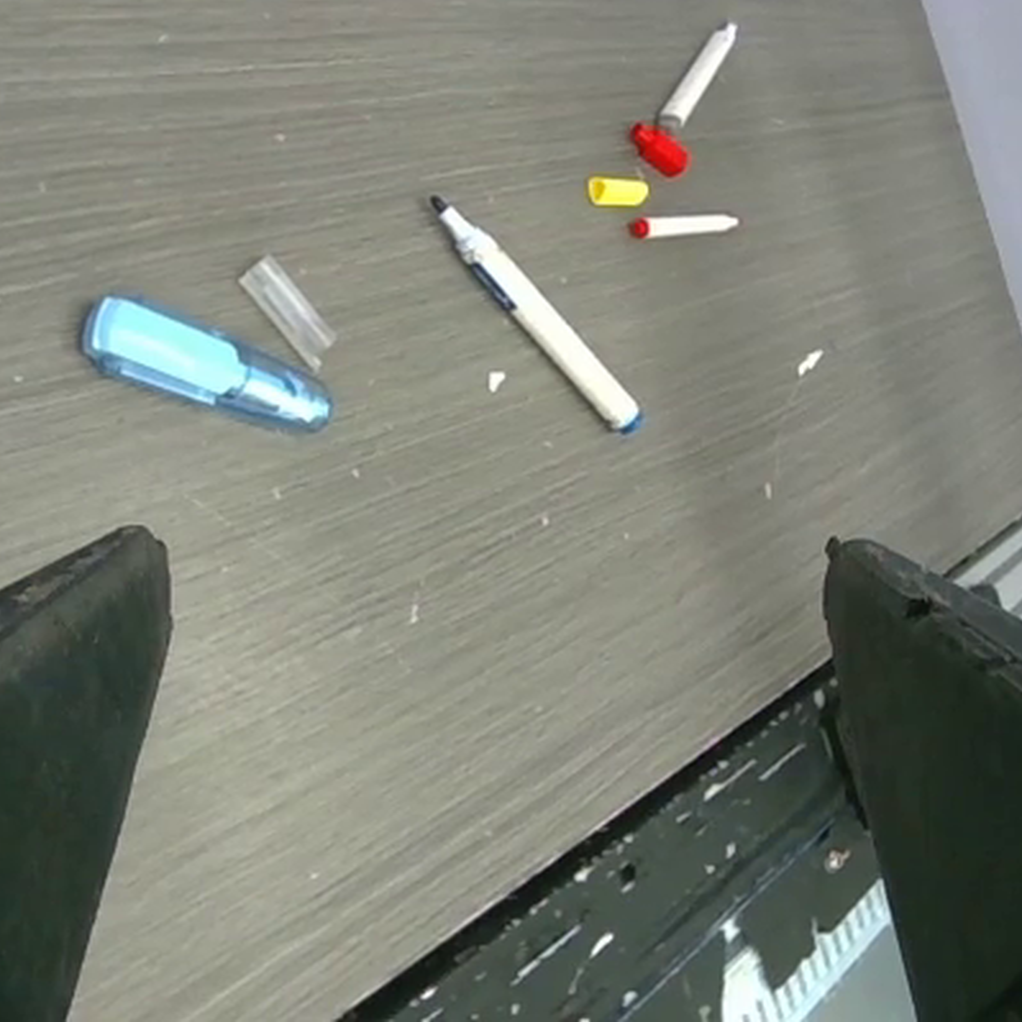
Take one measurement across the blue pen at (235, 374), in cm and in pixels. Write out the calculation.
True size ≈ 8.9 cm
Opposite edges: (85, 324), (330, 406)
Size in pixels = √((330 - 85)² + (406 - 324)²) = 258 px
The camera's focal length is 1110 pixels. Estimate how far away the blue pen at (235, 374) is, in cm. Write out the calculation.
Depth = focal length · true size / size in pixels = 1110 · 8.9 / 258 = 38.3 cm
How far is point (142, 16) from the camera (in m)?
0.392
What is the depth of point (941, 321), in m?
0.733
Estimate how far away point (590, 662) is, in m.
0.474
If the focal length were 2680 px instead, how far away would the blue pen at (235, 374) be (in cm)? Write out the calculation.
Depth = focal length · true size / size in pixels = 2680 · 8.9 / 258 = 92.4 cm
